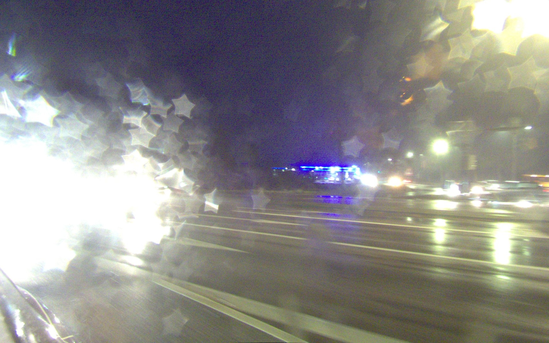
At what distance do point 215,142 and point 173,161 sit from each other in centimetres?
988

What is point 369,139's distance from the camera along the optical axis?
132 ft

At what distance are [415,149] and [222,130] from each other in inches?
1266

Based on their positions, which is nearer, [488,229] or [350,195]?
[488,229]

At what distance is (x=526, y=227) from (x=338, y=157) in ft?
90.8

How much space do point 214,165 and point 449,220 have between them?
3907 cm

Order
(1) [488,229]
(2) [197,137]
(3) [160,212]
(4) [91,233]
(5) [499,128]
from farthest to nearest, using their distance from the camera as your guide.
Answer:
(2) [197,137], (5) [499,128], (4) [91,233], (3) [160,212], (1) [488,229]

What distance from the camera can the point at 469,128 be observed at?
74.8 feet

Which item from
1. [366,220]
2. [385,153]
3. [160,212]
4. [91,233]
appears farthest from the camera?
[385,153]

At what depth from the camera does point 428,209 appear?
484 inches

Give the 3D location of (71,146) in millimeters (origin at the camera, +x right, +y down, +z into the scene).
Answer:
(-41005, -4836, 58817)

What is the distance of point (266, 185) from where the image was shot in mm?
33448

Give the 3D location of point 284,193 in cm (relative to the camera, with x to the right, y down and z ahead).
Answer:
(143, 225, 2930)

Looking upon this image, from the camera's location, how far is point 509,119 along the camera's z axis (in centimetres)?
2226

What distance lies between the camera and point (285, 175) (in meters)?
33.8

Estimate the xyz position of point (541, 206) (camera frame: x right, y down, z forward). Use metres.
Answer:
(15.21, 1.95, 16.00)

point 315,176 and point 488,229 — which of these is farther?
point 315,176

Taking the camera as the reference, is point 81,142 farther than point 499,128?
Yes

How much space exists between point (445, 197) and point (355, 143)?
479 inches

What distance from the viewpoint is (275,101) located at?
2.18 meters

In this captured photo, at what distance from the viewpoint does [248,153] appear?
45.1 m

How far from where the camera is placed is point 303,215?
10561 mm

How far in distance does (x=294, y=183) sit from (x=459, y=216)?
24.1 meters
